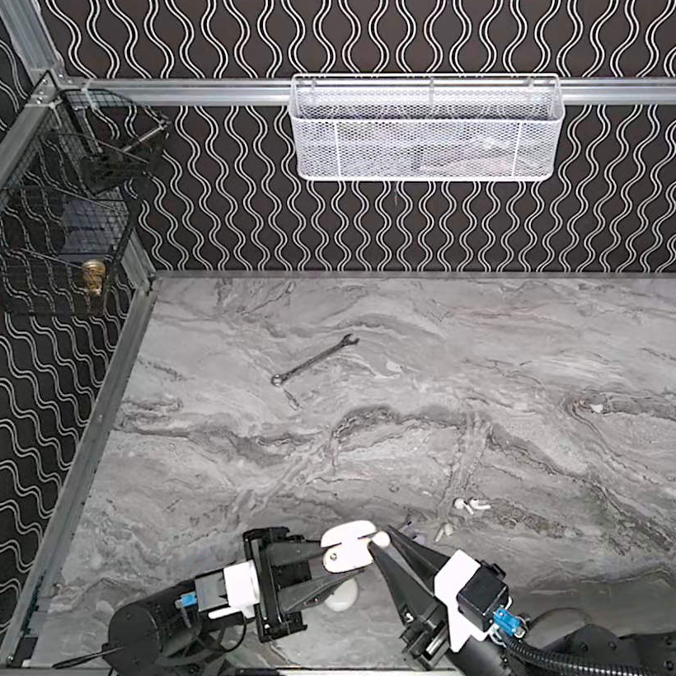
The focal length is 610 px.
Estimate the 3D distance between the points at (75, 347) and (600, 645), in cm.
92.7
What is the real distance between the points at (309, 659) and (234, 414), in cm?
40.6
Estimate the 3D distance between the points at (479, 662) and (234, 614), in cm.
21.0
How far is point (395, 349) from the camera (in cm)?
111.8
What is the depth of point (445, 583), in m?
0.45
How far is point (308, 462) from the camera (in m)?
0.98
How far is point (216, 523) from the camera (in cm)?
91.7
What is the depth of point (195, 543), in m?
0.89
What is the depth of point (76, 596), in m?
0.85
